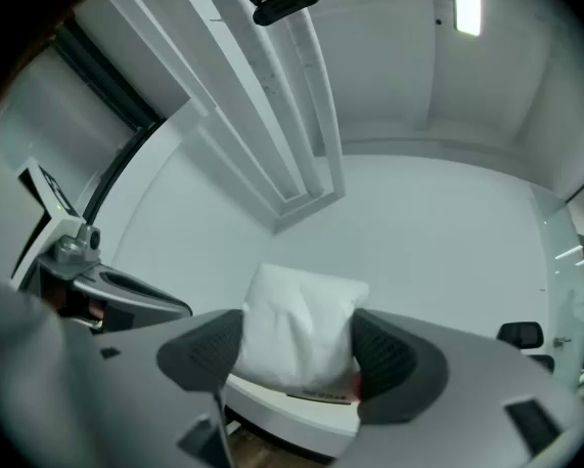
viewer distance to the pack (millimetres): 87
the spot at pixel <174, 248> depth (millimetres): 587
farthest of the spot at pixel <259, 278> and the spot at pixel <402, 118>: spot at pixel <402, 118>
